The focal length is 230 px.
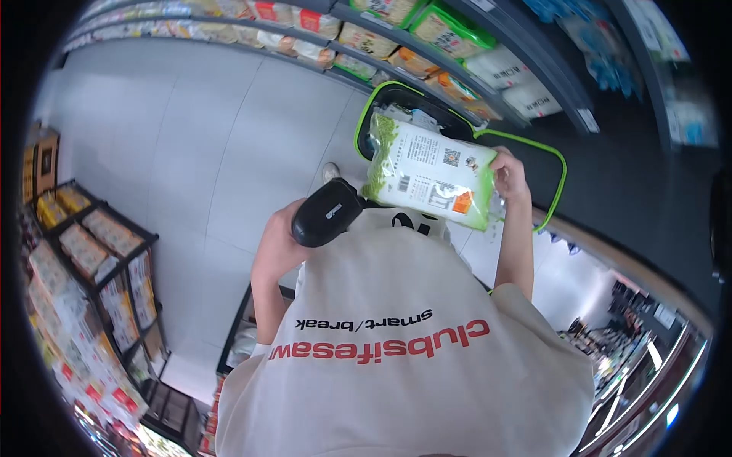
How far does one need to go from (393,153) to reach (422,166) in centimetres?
4.6

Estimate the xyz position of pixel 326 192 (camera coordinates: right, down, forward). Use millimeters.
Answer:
(-61, -39, 300)

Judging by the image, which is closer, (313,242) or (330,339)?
(330,339)

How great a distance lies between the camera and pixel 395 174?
33.7 cm

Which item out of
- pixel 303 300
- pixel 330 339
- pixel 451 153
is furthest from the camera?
pixel 451 153

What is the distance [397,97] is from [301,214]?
0.967m

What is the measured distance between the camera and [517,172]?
1.059 feet

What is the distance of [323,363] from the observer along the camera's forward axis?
0.202 m

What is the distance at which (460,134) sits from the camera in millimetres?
1061

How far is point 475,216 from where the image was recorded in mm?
347

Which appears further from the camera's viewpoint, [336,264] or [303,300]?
[336,264]

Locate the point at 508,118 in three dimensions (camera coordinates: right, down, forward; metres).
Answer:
(0.544, -0.420, 0.751)

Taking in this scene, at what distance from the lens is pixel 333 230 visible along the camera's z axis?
30.0cm

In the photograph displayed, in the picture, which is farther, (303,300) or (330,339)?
(303,300)

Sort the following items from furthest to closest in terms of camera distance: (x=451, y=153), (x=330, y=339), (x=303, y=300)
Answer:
(x=451, y=153)
(x=303, y=300)
(x=330, y=339)

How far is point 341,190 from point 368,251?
11.2cm

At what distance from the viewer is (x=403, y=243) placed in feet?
1.211

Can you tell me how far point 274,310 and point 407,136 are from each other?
330mm

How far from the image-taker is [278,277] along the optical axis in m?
0.303

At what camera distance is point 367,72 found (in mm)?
1018

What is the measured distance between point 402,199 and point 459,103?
0.811 m

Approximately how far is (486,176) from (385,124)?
18.3 cm

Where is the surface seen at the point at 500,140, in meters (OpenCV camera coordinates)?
(0.648, -0.421, 1.006)
